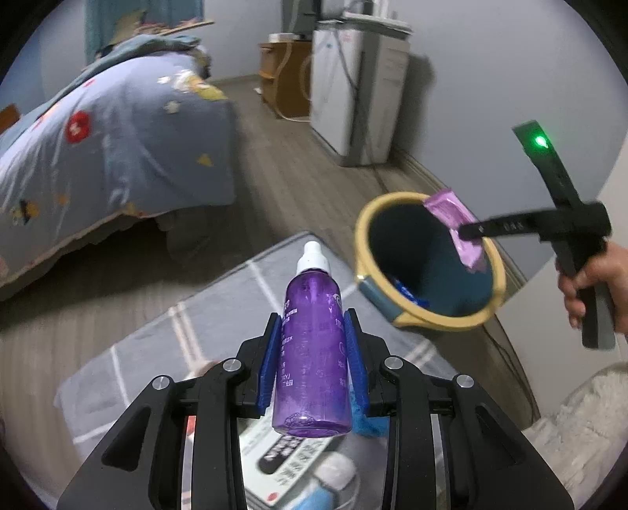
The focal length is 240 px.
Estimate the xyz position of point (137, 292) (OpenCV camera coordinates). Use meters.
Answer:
(-0.488, 0.091, 0.535)

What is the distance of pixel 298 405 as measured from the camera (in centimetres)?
7.4

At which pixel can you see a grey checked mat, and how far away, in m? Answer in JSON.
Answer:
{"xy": [220, 314], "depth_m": 0.285}

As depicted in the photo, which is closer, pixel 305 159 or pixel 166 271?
pixel 166 271

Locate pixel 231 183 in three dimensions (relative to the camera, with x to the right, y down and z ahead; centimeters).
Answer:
(-18.7, -17.2, 50.6)

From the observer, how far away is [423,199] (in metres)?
0.397

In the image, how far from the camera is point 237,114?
1.346 metres

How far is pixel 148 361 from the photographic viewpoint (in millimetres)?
235

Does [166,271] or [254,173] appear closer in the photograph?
[166,271]

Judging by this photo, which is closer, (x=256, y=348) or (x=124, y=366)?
(x=256, y=348)

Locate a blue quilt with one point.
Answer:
[103,146]

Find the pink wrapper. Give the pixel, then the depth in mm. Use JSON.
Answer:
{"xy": [450, 210], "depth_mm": 258}

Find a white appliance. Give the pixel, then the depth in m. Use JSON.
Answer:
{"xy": [354, 95], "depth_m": 0.686}

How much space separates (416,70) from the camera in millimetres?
648

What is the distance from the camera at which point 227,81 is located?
219.1 centimetres

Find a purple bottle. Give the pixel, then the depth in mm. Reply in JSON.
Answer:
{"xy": [313, 354], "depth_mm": 90}

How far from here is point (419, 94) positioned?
703mm

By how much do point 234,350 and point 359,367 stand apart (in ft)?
0.737

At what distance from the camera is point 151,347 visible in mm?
246

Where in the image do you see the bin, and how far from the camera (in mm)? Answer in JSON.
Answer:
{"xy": [393, 314], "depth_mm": 271}

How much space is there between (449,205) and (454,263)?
225 millimetres

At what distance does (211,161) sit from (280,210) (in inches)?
12.96

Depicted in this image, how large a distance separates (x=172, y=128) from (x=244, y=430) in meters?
0.499
